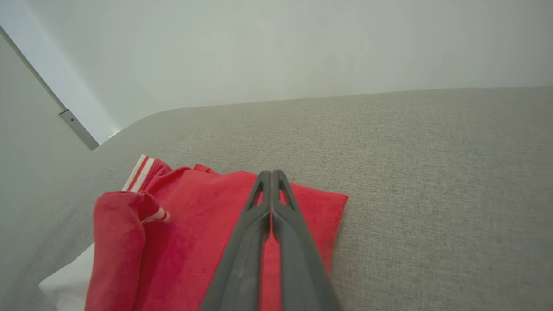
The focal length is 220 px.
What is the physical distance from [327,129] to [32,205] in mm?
490

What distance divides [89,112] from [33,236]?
973mm

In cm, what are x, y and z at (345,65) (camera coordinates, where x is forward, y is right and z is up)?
(50.0, 15.9, 20.8)

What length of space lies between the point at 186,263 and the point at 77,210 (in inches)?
9.83

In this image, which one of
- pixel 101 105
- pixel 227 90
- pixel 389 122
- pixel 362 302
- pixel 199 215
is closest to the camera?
pixel 362 302

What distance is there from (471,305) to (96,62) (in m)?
1.180

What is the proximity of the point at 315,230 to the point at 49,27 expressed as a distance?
1280 mm

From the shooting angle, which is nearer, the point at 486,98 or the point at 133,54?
the point at 486,98

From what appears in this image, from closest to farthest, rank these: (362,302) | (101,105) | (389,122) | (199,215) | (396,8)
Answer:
(362,302)
(199,215)
(389,122)
(396,8)
(101,105)

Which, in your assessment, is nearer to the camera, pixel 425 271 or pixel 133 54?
pixel 425 271

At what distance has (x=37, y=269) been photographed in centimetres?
23.1

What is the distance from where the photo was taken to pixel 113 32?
710 mm

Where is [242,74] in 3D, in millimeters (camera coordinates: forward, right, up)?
(621, -96, 228)

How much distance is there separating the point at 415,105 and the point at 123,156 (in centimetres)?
45.9

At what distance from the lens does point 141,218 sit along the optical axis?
15.5 centimetres

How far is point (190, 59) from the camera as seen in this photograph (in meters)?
0.659

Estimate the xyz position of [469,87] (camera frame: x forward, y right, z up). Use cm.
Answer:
(43.1, 39.1, 13.9)

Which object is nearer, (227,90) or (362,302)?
(362,302)

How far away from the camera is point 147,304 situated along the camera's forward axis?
13.7 centimetres

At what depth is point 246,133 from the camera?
320mm

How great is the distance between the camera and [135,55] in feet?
2.410

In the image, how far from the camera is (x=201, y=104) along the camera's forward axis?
759 mm

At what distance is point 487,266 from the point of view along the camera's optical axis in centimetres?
12.5
